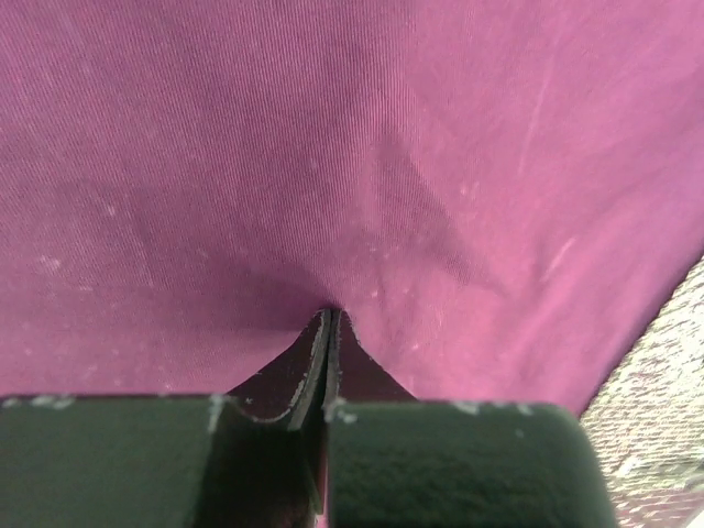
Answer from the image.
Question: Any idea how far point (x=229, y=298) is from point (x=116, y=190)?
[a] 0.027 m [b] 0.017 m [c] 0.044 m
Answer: c

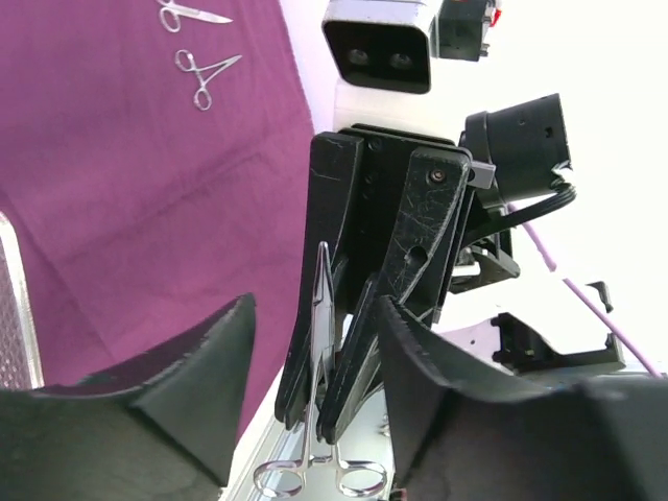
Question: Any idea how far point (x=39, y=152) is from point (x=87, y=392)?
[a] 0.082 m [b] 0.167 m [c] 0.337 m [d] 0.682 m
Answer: c

